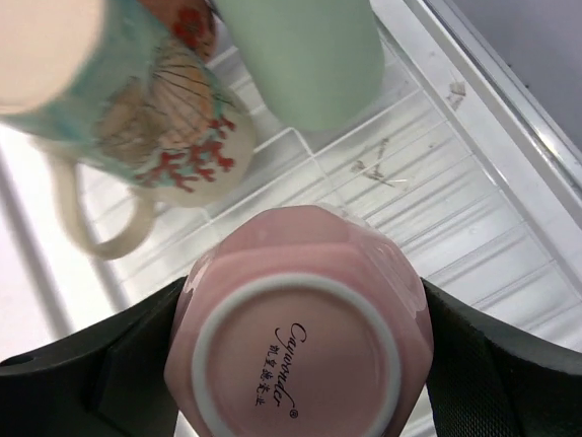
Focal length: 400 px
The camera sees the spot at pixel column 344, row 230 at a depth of 0.113 m.
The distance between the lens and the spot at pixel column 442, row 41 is 0.305 m.
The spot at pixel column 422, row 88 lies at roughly 0.302 m from the camera.
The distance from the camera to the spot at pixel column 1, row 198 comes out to 0.391 m.
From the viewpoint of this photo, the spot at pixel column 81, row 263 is 0.357 m away.
